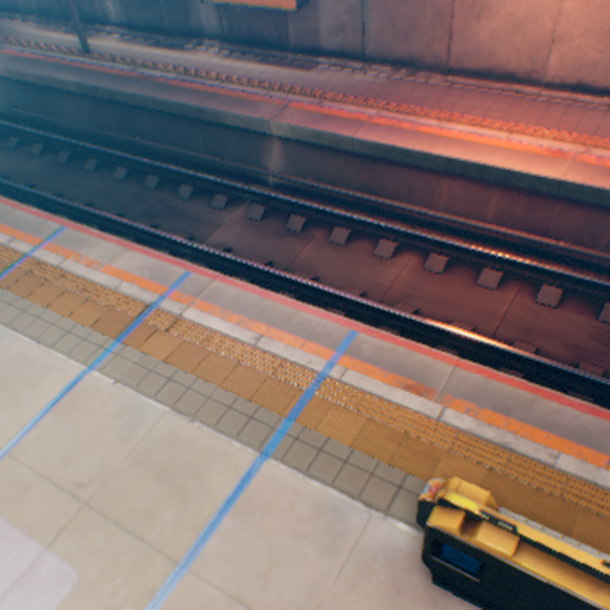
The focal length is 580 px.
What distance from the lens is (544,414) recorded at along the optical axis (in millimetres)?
6941

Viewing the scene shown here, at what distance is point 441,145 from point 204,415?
23.6ft

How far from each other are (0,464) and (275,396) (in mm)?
3608

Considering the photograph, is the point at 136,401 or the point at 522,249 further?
the point at 522,249

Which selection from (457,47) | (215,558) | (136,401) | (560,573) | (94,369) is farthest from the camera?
(457,47)

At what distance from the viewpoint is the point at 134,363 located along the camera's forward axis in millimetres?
8150

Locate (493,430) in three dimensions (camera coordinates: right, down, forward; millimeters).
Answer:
(2239, 1530, 6823)

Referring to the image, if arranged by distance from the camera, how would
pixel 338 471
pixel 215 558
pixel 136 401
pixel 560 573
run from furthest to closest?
pixel 136 401 > pixel 338 471 > pixel 215 558 > pixel 560 573

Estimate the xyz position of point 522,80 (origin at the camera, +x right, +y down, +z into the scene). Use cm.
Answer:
(439, -446, 1244)

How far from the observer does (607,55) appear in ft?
37.3

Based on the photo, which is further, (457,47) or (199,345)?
(457,47)

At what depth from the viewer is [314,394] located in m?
7.45

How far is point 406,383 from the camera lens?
24.5 feet

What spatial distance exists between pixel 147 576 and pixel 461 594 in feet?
10.7

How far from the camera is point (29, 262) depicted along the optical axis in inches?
397

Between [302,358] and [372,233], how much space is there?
14.3 ft

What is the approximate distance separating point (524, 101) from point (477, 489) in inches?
385

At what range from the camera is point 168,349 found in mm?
8288

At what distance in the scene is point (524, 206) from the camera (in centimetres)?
1092

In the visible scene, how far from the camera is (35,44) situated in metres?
17.7

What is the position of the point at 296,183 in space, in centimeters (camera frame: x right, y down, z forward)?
(-20, -257, 1296)

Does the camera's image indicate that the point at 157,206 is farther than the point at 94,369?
Yes

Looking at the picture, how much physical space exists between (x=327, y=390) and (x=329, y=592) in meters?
2.59
